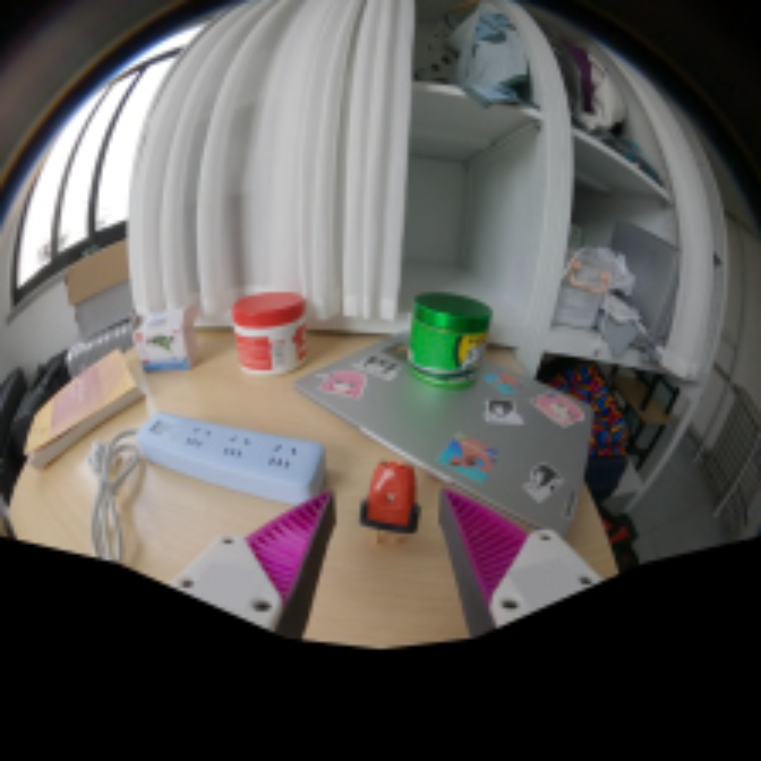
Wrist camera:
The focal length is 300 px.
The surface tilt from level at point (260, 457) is 2°.
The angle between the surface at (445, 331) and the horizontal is 85°.
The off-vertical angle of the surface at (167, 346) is 7°.
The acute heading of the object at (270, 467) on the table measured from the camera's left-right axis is 5°.
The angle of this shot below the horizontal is 32°.
